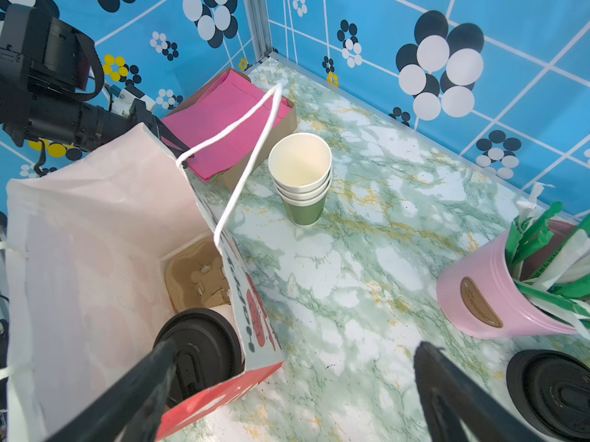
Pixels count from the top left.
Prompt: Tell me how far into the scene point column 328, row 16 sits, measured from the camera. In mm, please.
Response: About 533 mm

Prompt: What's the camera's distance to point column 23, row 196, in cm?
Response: About 19.0 cm

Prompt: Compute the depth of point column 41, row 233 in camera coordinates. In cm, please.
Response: About 18.9 cm

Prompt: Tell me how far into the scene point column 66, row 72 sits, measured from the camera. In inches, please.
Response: About 10.0 in

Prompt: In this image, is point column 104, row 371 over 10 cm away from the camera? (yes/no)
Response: Yes

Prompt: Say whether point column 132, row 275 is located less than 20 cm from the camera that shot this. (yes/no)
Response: No

